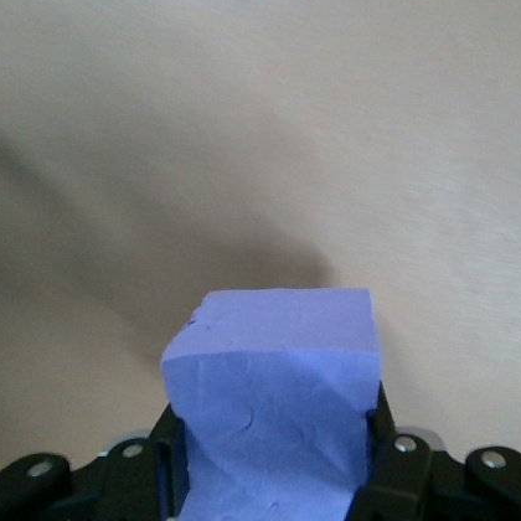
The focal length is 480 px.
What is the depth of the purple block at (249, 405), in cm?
12.7
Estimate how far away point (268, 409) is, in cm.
12.6
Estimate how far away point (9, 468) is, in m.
0.11
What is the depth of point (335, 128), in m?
0.21
